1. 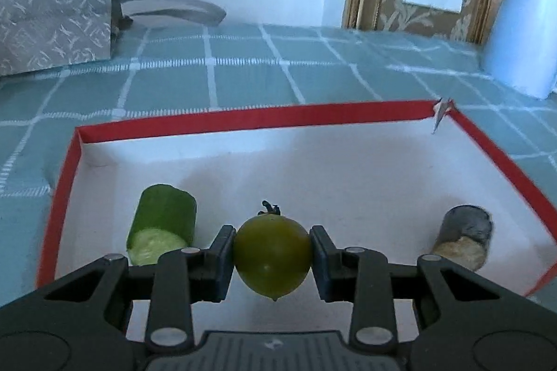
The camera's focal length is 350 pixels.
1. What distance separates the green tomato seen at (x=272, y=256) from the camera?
around 12.5 cm
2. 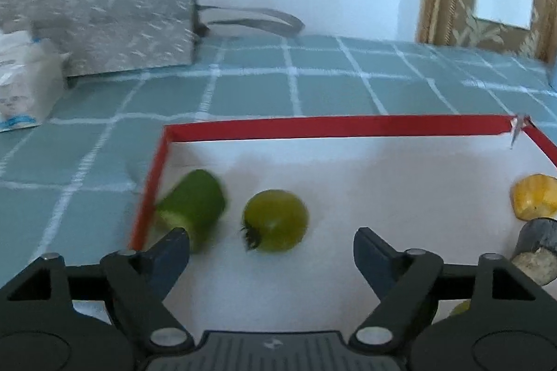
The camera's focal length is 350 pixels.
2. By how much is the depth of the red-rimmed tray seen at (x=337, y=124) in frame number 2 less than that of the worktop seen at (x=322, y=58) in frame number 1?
19.3 cm
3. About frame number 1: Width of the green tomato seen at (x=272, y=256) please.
around 3.3 cm
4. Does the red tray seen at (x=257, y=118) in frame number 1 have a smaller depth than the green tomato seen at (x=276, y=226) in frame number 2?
nope
